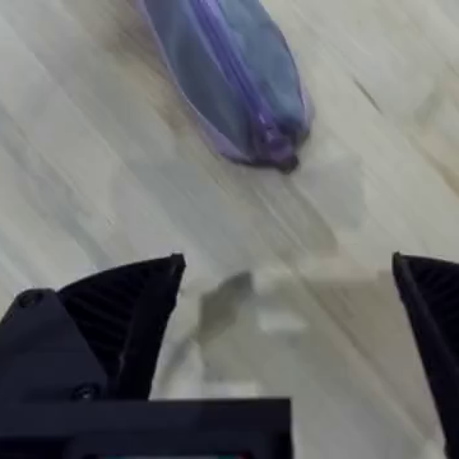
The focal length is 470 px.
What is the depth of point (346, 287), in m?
0.359
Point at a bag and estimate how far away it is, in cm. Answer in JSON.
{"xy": [221, 40], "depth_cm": 29.2}
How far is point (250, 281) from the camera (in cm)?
36.0
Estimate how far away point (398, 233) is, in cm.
36.2
